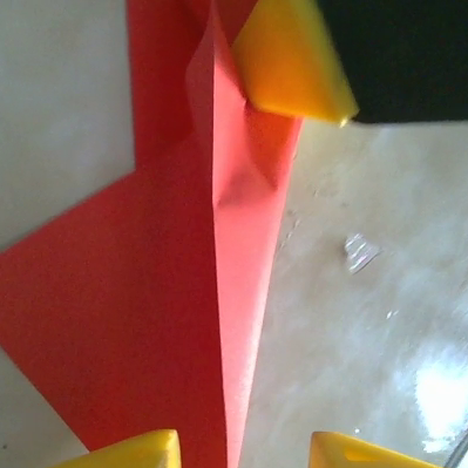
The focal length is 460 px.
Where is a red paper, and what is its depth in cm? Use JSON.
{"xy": [124, 307], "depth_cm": 10.9}
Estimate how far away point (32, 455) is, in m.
0.100
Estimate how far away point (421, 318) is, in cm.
17.5
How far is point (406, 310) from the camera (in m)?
0.169
